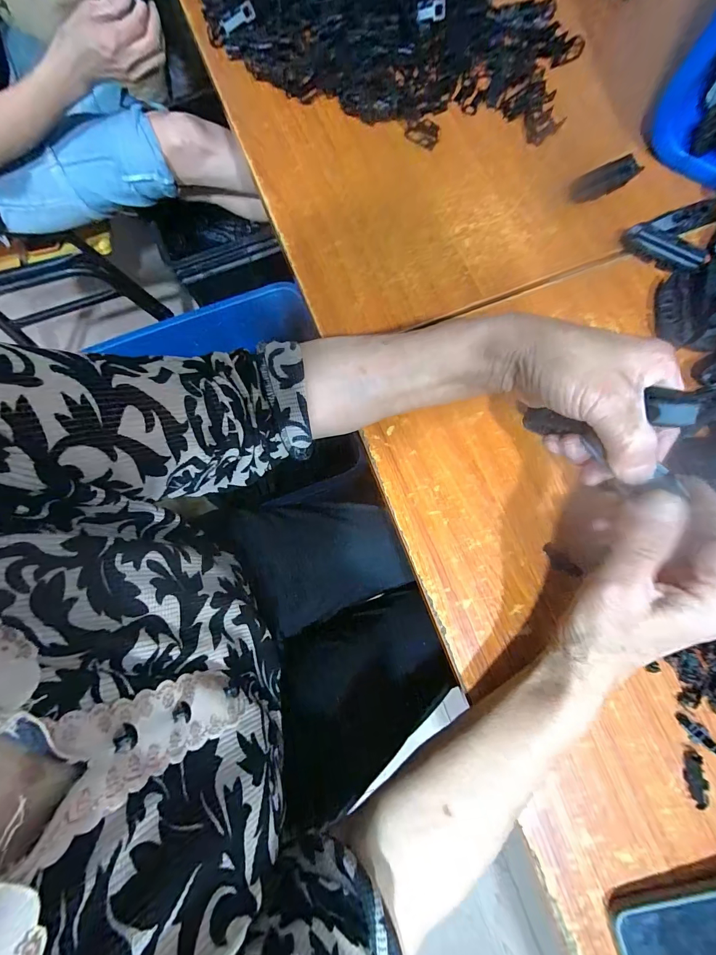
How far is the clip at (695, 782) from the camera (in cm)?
26.7
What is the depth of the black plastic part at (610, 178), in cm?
37.5
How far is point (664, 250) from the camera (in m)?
0.345
